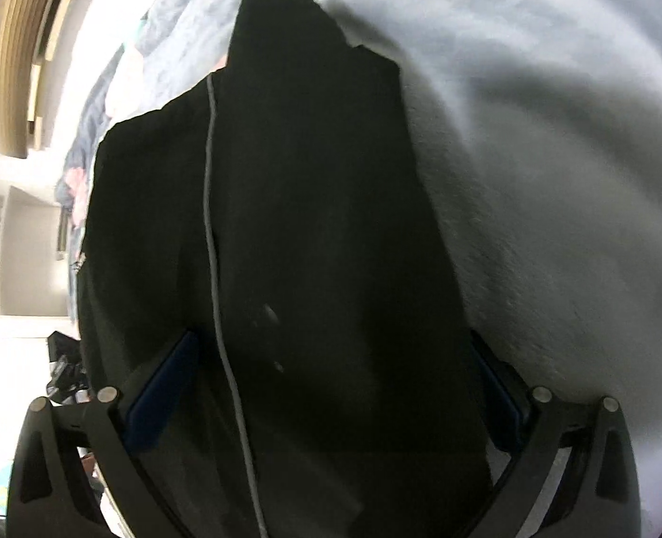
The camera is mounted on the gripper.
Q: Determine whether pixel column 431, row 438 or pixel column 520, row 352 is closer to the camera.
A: The nearer one is pixel column 431, row 438.
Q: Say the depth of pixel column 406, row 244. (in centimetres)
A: Looks like 10.0 centimetres.
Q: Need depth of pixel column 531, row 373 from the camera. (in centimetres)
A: Its depth is about 10.4 centimetres.
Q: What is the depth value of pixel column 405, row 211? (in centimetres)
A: About 10.2 centimetres.
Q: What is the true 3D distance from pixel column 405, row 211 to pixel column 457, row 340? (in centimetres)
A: Roughly 5.0 centimetres.
